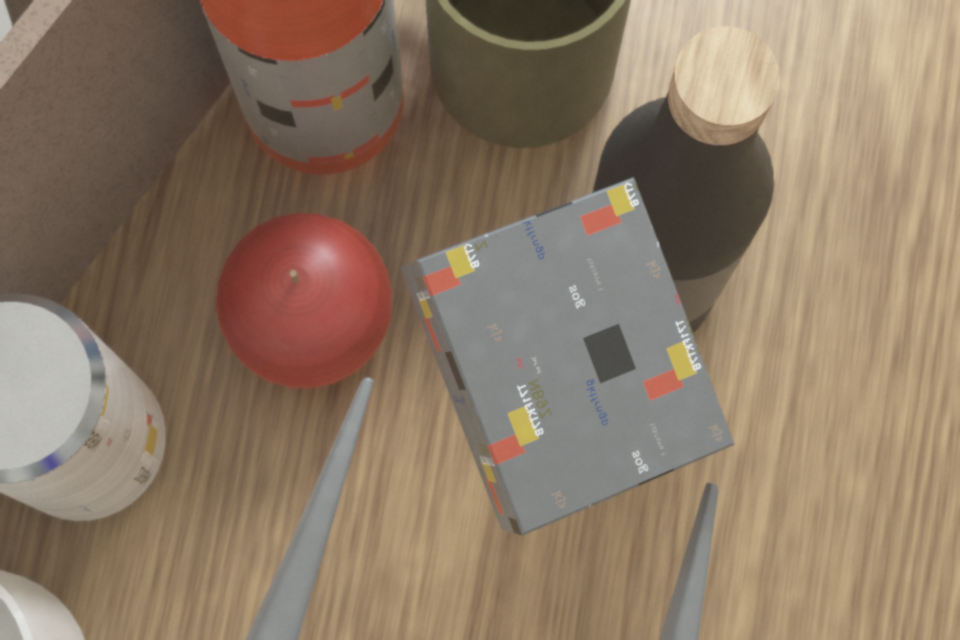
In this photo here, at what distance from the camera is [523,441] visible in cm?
45.8

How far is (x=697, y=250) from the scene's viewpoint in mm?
547

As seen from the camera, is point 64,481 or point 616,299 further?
point 64,481

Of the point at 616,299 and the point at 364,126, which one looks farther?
the point at 364,126

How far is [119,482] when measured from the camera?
628 millimetres

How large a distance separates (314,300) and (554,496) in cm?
19.5

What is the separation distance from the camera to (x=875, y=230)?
699 millimetres

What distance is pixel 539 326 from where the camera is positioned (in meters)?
0.461

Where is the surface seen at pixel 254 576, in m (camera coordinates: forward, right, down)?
(0.665, -0.091, 0.104)

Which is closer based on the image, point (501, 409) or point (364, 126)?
point (501, 409)

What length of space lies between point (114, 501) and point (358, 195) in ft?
0.539

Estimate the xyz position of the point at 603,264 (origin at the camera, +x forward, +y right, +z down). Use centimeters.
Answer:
(46.6, 3.5, -1.6)

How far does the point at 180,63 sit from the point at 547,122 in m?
0.150

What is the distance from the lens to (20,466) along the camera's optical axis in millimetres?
552

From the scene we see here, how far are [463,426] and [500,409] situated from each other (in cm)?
2.4

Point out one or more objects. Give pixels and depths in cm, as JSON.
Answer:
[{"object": "bottle", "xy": [702, 161], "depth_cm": 49.8}]

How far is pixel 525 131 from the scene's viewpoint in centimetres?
68.7

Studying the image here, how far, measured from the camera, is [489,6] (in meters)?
0.718
